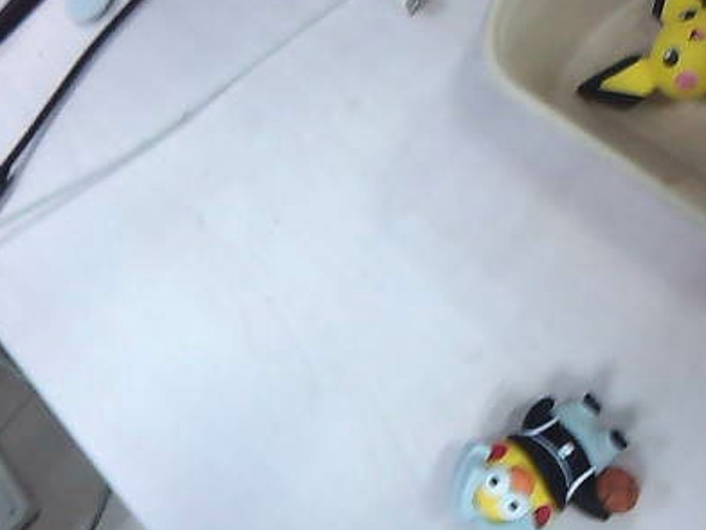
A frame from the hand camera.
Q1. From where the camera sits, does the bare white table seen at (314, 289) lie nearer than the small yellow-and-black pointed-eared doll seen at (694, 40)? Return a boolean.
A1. False

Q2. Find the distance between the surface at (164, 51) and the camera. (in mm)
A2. 467

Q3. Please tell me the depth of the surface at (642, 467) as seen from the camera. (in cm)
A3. 27.8

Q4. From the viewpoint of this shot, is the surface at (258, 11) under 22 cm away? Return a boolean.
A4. False

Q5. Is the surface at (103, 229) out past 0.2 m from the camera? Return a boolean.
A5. True

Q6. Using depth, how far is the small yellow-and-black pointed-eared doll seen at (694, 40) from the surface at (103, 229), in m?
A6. 0.294

